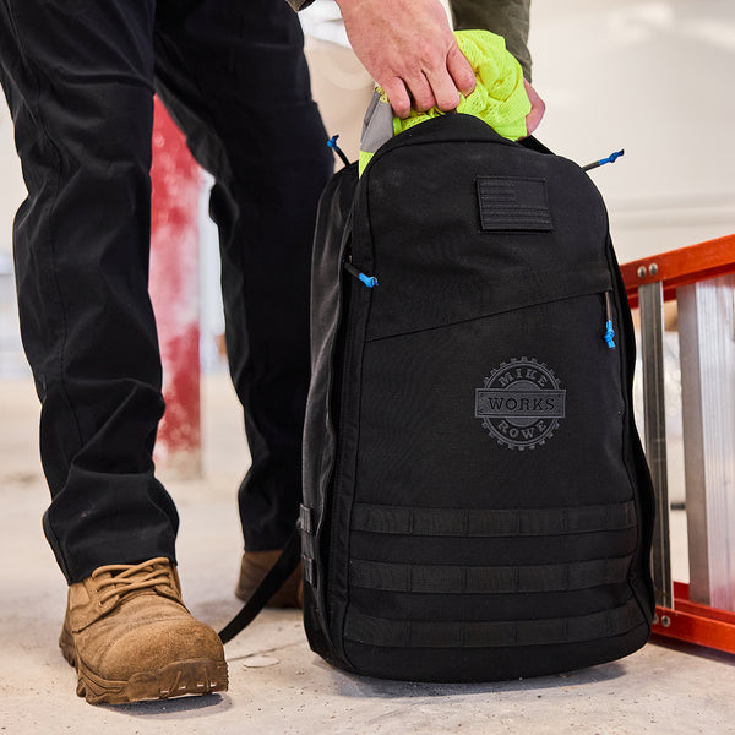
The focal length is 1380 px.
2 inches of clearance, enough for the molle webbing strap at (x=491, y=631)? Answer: Yes
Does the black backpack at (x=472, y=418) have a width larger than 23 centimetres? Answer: Yes
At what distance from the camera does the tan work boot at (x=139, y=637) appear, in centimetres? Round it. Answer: About 124 centimetres from the camera.
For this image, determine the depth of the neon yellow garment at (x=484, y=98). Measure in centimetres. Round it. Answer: Approximately 136 centimetres.
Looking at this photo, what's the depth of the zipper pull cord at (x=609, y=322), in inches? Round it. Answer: It's roughly 52 inches from the lens.
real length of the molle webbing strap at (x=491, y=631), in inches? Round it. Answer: Maybe 11 inches.
